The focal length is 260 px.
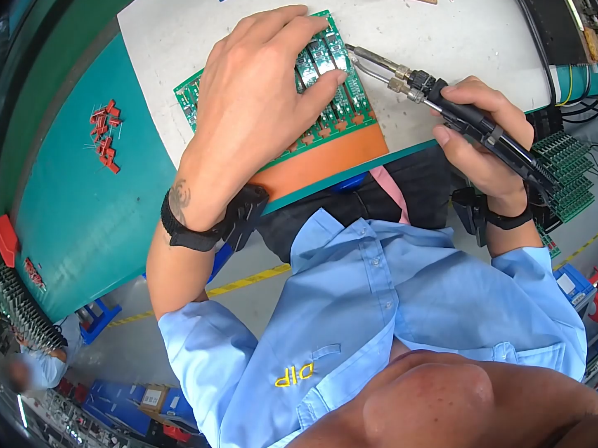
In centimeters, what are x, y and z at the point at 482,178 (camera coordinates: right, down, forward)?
(15.1, -3.8, 16.8)

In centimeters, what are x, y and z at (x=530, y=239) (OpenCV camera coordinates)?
(31.7, 2.3, 24.2)

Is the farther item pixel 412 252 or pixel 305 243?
pixel 305 243

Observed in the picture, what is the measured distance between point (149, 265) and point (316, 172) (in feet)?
0.688

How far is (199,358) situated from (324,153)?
253 millimetres

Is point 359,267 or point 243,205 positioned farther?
point 359,267

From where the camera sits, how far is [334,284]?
36.5cm

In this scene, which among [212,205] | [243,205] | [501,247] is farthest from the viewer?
[501,247]

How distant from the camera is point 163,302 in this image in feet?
0.858

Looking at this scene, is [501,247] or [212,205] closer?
[212,205]

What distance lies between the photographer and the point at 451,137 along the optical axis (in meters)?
0.164

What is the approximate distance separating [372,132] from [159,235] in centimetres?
22.7

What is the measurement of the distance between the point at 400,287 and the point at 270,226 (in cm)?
27.5

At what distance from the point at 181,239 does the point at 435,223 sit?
1.547ft

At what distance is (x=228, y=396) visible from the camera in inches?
8.34

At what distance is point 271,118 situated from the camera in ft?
0.511

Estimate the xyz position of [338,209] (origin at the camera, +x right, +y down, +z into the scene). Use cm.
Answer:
(7.5, -2.8, 47.7)

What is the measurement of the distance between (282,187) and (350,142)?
0.082 metres

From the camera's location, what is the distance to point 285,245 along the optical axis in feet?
1.679

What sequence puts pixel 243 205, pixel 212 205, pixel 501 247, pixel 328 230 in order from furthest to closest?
pixel 328 230 > pixel 501 247 > pixel 243 205 > pixel 212 205

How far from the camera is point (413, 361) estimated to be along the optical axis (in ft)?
0.258

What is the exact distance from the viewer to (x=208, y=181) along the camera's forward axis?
6.63 inches

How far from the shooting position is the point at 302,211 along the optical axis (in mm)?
482
